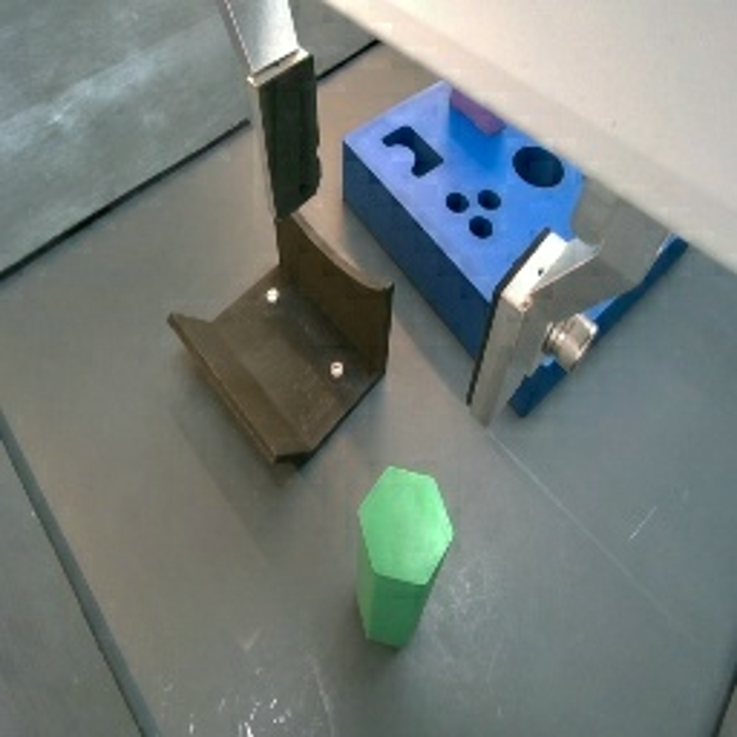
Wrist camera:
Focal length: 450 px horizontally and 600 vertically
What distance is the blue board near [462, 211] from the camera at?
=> 14.5 inches
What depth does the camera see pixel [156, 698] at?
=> 9.8 inches
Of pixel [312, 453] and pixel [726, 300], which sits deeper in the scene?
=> pixel [726, 300]
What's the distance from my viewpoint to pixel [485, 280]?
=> 12.6 inches
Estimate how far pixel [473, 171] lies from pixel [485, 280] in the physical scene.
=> 3.7 inches
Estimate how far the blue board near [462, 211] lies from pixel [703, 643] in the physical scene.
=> 10.7 inches
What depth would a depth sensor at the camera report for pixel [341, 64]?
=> 21.0 inches
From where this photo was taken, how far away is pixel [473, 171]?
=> 14.7 inches
